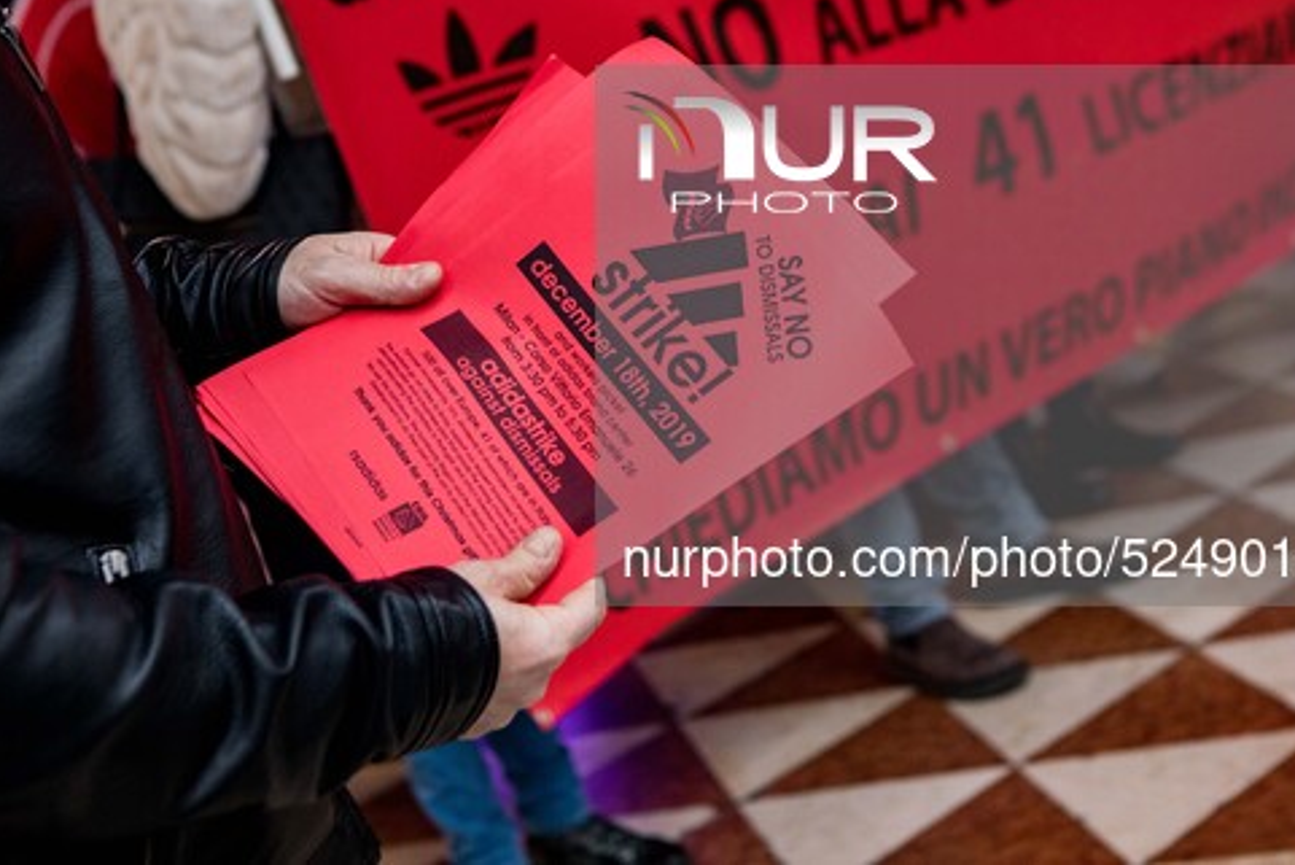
Query: Now find how far the blue jeans @ (965,505) is from the sneaker @ (954,661). Roughly is fine. Tell me briefly.
Result: Around 0.3 m.
Query: Now find how far the red flag @ (71,14) is from the jacket sleeve @ (184,68). Roughly is fine. Tell me briefly.
Result: Around 0.4 m.
Query: Now find how far point (351,152) is from point (1105,634). Roughly is fine. Tell me briefly.
Result: Around 1.6 m.
Query: Now find how far point (558,171) is from point (677,699). Roughly is fine. Tell me briefly.
Result: Around 2.0 m.
Query: distance camera point (351,152)
Roughly is fine. Tell me briefly.
Result: Depth: 3.4 m.
Query: In this picture, how far from the camera is the red flag? Roughly is fine. Answer in a sentence.
Result: That's 3.6 m.
Query: camera distance: the jacket sleeve @ (184,68) less than the blue jeans @ (965,505)?
Result: Yes
